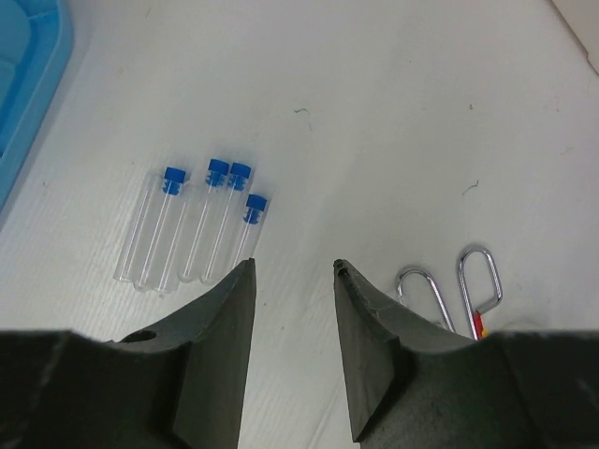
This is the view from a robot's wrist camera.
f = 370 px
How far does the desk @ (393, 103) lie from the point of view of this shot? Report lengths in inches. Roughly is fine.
The depth is 10 in.
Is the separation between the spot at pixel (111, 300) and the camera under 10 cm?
no
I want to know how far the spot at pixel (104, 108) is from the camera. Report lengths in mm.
Roughly 242 mm.
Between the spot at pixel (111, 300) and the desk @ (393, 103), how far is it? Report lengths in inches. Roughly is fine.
That's roughly 9 in.
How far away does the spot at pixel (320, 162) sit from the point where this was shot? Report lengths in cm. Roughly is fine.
26 cm.
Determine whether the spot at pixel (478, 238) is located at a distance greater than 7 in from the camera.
yes
